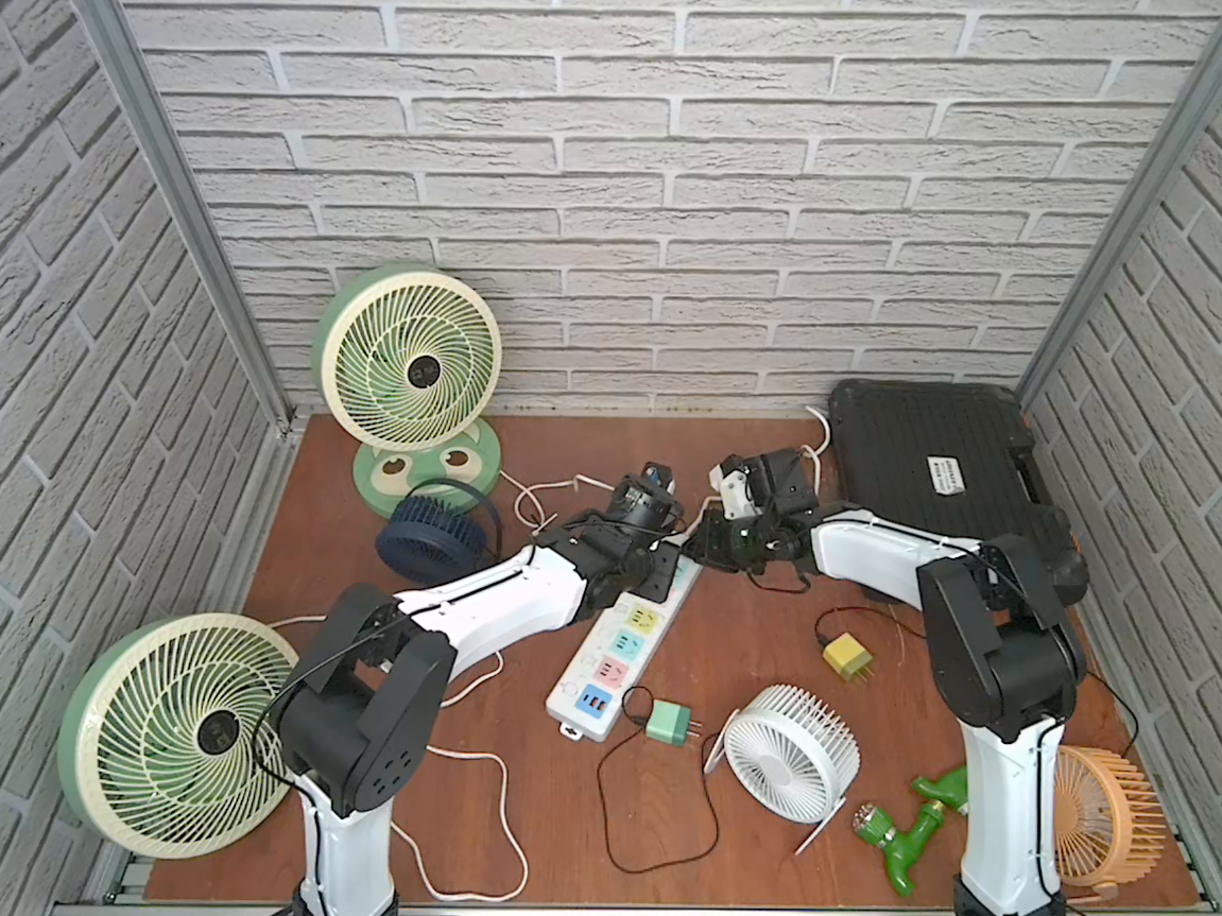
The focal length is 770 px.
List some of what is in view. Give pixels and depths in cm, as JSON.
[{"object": "white desk fan", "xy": [790, 754], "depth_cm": 76.7}, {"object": "green fan at back", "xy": [409, 355], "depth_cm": 93.0}]
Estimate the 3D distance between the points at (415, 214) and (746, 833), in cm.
85.3
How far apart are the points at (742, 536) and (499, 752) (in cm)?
37.8
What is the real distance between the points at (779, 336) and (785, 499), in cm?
40.3
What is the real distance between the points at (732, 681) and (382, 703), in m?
0.556
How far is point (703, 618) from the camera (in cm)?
101.3
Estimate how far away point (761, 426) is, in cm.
122.9
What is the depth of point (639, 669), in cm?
92.7
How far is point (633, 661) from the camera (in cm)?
93.0
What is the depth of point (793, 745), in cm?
75.9
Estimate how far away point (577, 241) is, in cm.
102.9
